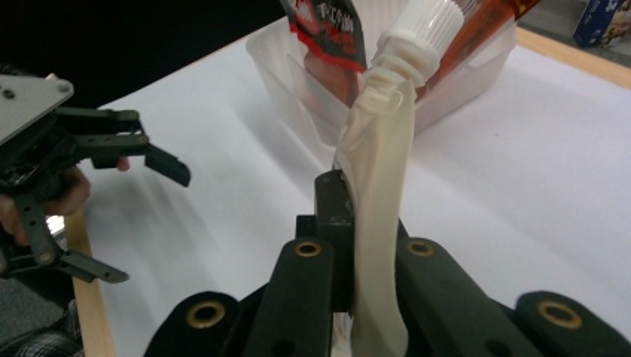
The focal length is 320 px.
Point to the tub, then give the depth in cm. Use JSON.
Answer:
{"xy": [476, 73], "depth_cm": 29.7}

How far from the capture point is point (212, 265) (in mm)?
273

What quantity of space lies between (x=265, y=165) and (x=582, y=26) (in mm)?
1584

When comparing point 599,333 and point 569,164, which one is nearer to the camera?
point 599,333

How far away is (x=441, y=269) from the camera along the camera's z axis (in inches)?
2.63

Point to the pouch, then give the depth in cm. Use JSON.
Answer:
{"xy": [381, 185], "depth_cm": 7.8}

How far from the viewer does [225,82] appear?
0.42 meters

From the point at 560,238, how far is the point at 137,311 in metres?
0.33

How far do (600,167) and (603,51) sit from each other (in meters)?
1.42

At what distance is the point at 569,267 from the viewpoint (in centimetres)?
22.7

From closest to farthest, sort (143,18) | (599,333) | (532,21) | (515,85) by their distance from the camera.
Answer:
(599,333) → (515,85) → (143,18) → (532,21)

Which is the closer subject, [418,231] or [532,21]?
[418,231]

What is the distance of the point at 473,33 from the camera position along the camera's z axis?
23.1cm

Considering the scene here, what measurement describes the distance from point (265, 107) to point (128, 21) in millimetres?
789

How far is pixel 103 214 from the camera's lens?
0.32 m

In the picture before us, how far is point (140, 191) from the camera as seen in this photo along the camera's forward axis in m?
0.33

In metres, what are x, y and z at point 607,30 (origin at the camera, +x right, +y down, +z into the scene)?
(1.113, -0.564, 1.220)

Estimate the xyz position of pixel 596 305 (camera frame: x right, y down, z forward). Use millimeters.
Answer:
(186, 83, 211)

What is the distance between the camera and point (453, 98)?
0.30 meters
